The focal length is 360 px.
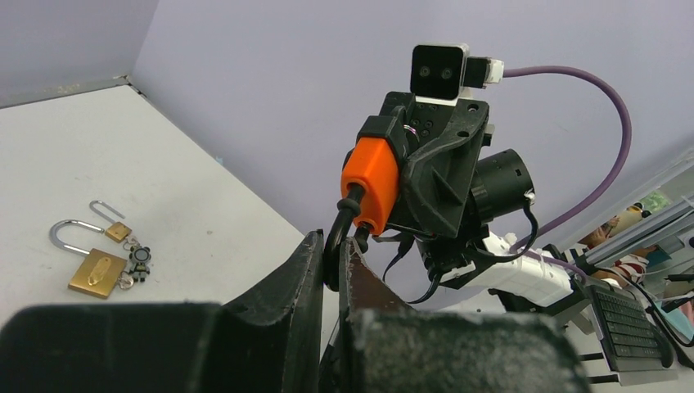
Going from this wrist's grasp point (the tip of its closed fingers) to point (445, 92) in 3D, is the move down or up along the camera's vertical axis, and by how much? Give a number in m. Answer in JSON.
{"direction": "up", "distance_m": 0.106}

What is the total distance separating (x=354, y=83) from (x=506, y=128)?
322mm

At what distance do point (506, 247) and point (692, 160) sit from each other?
52.3cm

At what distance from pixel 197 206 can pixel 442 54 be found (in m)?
0.59

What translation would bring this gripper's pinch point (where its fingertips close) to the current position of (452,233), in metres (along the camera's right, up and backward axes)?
(0.072, -0.004, -0.073)

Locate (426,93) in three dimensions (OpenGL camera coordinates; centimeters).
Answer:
(6.9, 9.0, -29.6)

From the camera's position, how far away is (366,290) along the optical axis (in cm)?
8.6

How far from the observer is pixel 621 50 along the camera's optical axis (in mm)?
603

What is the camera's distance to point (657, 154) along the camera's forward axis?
0.66 metres

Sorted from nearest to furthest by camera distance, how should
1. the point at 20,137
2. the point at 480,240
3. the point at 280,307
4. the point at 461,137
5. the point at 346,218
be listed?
1. the point at 280,307
2. the point at 346,218
3. the point at 461,137
4. the point at 480,240
5. the point at 20,137

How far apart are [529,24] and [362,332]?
742 millimetres

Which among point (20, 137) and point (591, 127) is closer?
point (20, 137)

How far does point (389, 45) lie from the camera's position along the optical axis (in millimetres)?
685

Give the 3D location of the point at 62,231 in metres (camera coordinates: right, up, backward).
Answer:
(-0.422, -0.045, -0.523)

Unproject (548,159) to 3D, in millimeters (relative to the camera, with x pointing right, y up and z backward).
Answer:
(416, 85, -718)

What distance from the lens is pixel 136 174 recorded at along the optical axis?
66.9cm

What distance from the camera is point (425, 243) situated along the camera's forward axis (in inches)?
14.64

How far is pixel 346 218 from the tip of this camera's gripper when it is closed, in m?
0.01

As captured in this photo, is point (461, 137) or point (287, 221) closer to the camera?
point (461, 137)

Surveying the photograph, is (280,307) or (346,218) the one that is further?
(346,218)

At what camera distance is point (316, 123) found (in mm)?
789

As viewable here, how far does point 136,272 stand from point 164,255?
0.199ft

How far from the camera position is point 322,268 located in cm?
13.3

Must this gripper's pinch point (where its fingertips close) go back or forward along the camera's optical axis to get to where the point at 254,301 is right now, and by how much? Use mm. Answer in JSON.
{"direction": "back", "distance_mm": 72}

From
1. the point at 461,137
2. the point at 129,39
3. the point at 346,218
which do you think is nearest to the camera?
the point at 346,218

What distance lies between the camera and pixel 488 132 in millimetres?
260

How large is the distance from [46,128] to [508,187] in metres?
0.74
